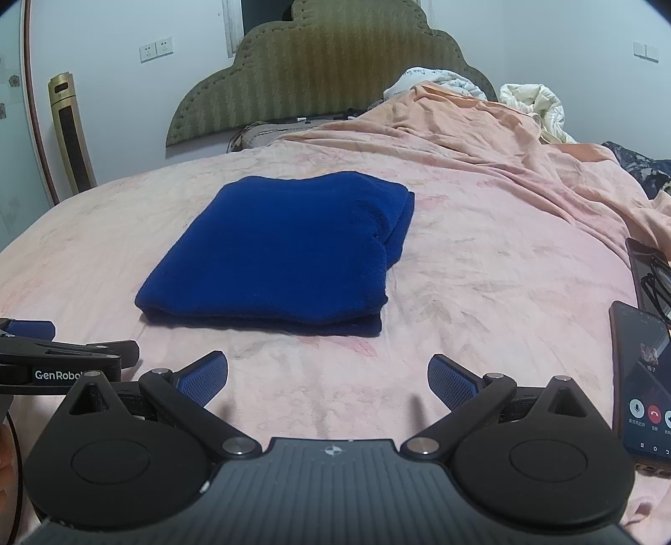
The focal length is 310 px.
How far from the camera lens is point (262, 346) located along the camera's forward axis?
208mm

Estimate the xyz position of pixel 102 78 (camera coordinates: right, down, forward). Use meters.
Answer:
(-1.150, -0.974, 0.997)

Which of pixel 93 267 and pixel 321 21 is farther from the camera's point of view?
pixel 321 21

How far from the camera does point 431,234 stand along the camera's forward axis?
12.33 inches

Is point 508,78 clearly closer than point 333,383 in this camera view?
No

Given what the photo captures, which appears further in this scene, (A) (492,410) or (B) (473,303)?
(B) (473,303)

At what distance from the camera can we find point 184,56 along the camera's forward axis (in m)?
1.133

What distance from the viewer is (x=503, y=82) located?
1768 millimetres

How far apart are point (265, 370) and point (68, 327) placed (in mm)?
225

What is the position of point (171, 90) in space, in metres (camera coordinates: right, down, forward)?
(-0.798, -0.900, 1.191)

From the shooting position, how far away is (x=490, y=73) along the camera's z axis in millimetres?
1711

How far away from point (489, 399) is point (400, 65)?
1902 millimetres

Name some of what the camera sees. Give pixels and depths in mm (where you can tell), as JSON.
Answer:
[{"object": "folded blue garment", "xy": [281, 256], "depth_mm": 252}, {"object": "phone", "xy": [643, 386]}]

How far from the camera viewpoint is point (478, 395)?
7.5cm

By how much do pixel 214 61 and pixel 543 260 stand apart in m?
1.614

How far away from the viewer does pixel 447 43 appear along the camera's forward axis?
149.1 cm

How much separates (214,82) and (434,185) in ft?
4.433

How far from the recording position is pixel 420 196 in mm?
393
